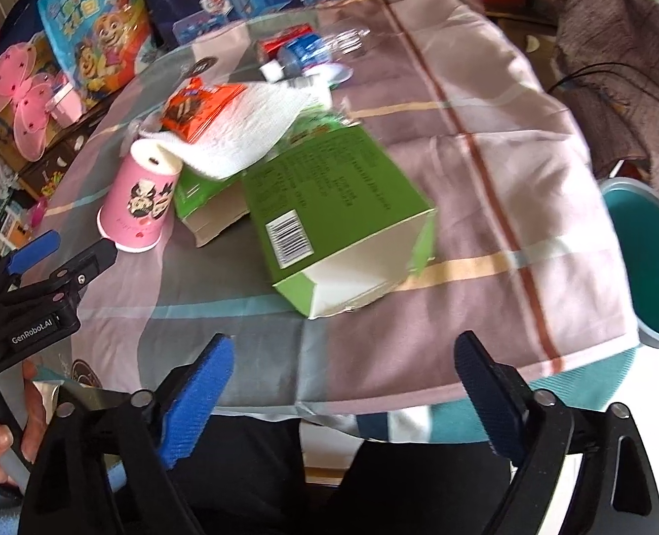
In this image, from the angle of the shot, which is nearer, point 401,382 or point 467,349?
point 467,349

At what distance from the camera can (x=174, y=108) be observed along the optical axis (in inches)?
10.27

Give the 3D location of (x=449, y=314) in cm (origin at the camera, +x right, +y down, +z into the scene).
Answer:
(7.8, 3.1, 18.6)

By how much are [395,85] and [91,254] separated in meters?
0.35

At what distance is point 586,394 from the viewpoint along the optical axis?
0.14 meters

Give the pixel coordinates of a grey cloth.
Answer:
(644,61)

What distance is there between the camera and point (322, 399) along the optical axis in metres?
0.17

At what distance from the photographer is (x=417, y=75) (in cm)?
31.7

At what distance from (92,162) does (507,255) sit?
0.67 meters

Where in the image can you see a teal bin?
(654, 253)

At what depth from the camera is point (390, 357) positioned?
17.8 cm

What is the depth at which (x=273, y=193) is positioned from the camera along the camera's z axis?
0.614 feet

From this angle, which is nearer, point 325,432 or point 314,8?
point 314,8

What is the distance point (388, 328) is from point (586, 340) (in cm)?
14.4

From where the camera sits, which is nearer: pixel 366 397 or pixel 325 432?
pixel 366 397

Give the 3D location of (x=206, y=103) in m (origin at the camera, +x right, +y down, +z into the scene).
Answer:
(-0.125, -0.161, 0.253)

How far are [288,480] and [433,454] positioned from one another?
13.2 centimetres

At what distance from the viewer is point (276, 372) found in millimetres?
186

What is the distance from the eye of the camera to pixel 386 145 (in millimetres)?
262
